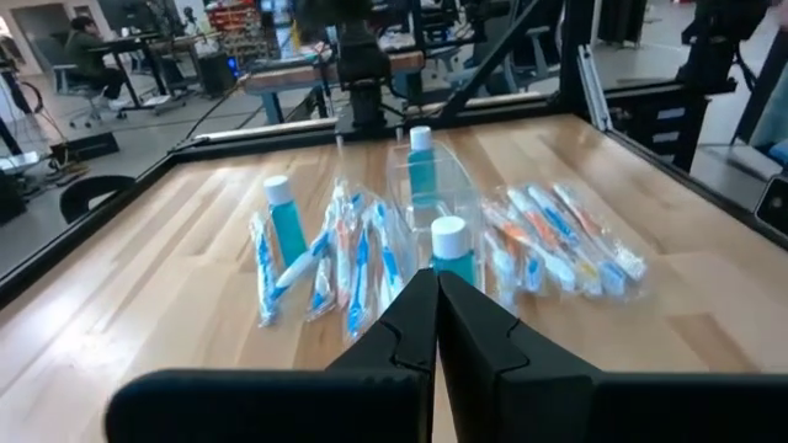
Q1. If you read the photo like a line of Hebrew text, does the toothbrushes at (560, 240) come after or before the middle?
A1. before

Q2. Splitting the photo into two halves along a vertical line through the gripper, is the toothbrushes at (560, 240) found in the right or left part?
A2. right

